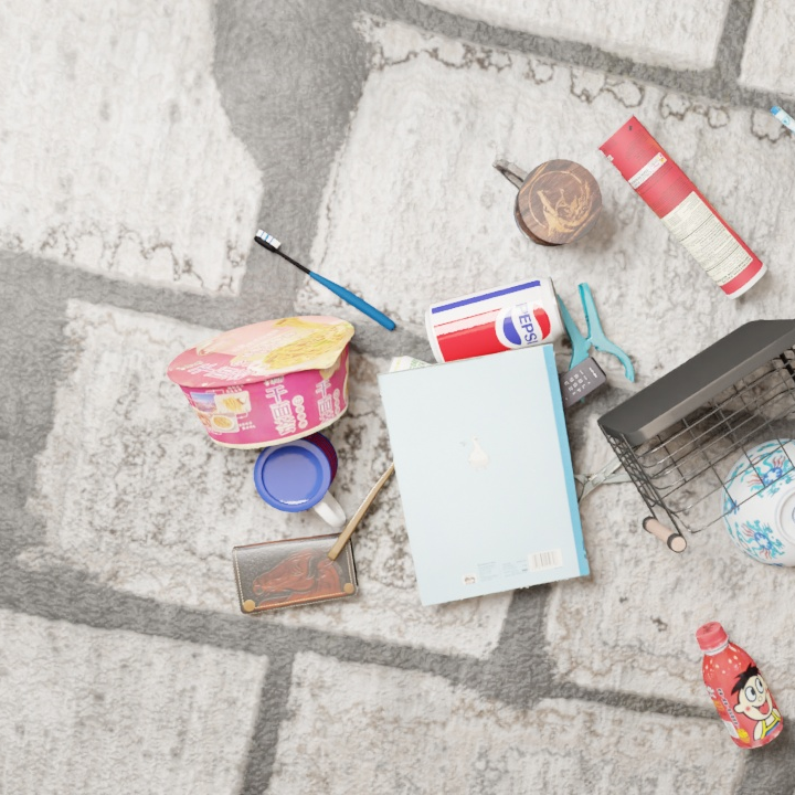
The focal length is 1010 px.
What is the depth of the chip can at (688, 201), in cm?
106.2
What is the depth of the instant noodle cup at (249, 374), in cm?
98.4
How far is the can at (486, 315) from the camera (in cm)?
103.3
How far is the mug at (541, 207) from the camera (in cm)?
101.6
